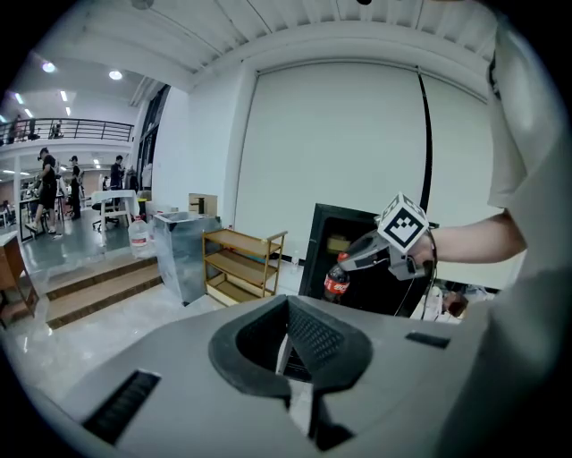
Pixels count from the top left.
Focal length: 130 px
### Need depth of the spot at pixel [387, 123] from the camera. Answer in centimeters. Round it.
79 cm

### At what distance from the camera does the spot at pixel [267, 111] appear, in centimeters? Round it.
116 cm

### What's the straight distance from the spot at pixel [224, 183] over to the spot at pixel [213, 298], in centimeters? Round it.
120 cm

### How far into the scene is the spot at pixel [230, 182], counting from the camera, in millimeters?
1314 mm

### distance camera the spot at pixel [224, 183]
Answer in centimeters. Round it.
126 cm

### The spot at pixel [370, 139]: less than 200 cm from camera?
yes

